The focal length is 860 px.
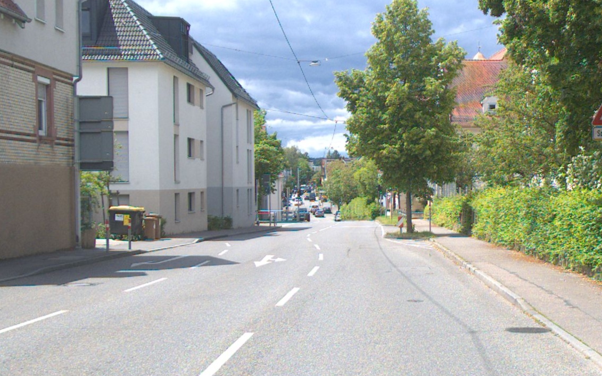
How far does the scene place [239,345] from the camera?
31.4 ft

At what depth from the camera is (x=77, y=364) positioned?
27.6 feet

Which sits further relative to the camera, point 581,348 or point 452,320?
point 452,320

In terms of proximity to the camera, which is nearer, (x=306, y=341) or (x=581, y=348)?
(x=581, y=348)

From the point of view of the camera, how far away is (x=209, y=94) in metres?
58.2

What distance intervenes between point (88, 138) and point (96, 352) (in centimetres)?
1978

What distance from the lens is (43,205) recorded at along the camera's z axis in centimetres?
2552

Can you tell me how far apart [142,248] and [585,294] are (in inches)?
813

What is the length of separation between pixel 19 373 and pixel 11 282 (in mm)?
11306

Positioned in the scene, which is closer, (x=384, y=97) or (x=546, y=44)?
(x=546, y=44)

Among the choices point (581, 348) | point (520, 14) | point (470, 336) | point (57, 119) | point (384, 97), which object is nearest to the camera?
point (581, 348)

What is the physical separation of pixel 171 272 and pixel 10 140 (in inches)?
243

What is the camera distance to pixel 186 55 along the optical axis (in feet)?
162

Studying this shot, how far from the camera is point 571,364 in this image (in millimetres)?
8111

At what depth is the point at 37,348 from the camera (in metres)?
9.50

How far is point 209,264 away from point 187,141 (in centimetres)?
2391

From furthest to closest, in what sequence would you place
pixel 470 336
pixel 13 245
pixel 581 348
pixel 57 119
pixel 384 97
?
pixel 384 97
pixel 57 119
pixel 13 245
pixel 470 336
pixel 581 348

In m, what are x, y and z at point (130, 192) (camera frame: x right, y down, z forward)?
(-7.95, 0.19, 41.30)

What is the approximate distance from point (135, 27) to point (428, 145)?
49.5ft

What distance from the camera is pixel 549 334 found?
10.0 m

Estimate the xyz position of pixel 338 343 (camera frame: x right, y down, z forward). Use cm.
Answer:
(43, 168, 968)

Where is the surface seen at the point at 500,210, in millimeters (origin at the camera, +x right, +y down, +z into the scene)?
(6710, 727, 28533)

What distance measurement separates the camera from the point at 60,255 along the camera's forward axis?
83.5 feet
